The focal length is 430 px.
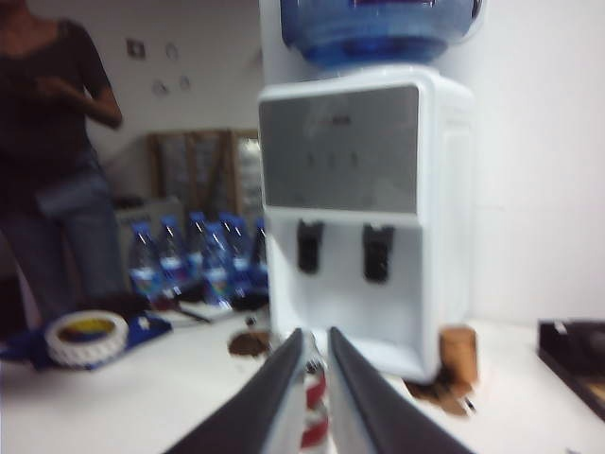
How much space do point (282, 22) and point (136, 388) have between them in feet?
1.820

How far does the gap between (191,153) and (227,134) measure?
0.890 feet

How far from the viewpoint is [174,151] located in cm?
245.5

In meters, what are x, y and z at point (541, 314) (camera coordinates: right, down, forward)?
(0.399, 0.151, 0.740)

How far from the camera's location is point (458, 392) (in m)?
0.562

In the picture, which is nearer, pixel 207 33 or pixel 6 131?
pixel 6 131

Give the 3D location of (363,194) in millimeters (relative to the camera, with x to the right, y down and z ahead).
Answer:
(72, -41, 557)

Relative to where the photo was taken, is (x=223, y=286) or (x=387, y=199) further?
(x=223, y=286)

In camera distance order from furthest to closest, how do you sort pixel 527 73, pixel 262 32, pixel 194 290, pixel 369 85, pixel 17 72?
pixel 17 72 → pixel 194 290 → pixel 262 32 → pixel 527 73 → pixel 369 85

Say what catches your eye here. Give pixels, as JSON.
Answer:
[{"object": "water bottle", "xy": [315, 403]}]

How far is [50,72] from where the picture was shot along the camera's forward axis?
4.268 ft

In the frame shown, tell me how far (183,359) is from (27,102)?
108.3cm

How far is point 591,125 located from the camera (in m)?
0.657

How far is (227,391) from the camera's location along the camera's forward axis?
0.585 meters

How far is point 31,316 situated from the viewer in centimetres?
229.5

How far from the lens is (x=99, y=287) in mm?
1467

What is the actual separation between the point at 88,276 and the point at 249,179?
1117 millimetres

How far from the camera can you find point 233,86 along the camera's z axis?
3042 millimetres
